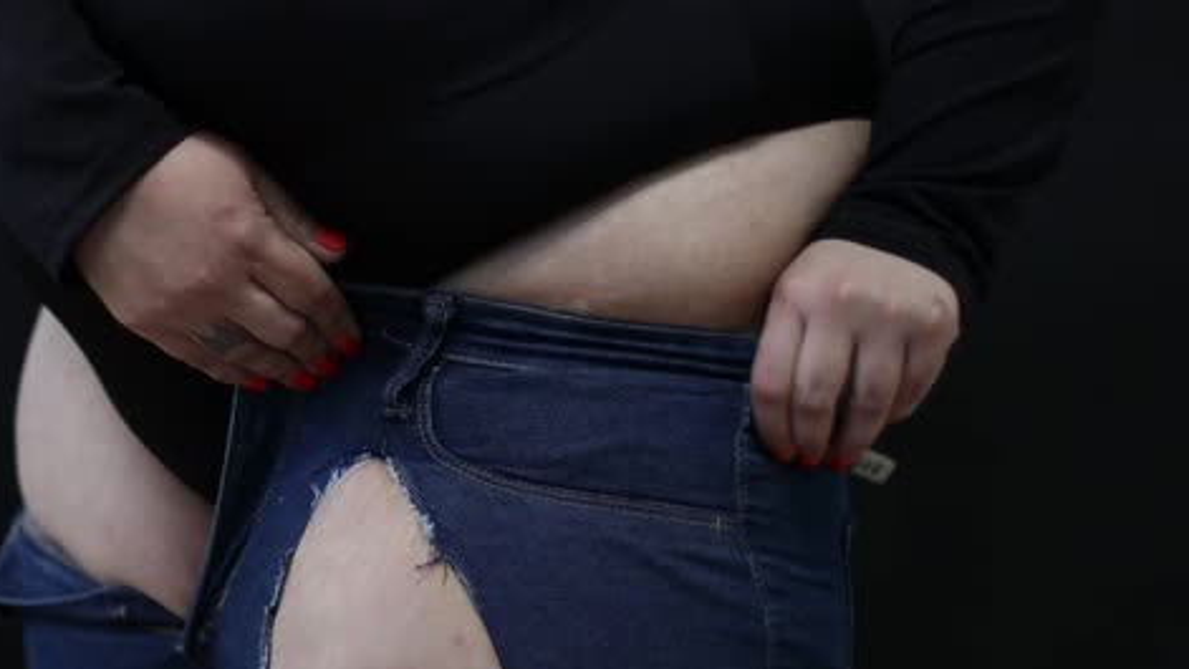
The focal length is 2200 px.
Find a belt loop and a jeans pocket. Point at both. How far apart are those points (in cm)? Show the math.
Belt loop: pixel (420, 352), depth ≈ 106.0 cm
Jeans pocket: pixel (589, 435), depth ≈ 103.8 cm
Offset in the image plane ≈ 9.0 cm
Depth offset = 106.0 - 103.8 = 2.2 cm
Distance = sqrt(offset in the image plane^2 + depth offset^2) = sqrt(9.0^2 + 2.2^2) = 9.3 cm
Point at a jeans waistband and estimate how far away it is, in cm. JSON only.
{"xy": [546, 334], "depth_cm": 105.3}
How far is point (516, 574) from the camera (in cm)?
102.0
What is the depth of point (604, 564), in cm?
102.6
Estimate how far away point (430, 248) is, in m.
1.073
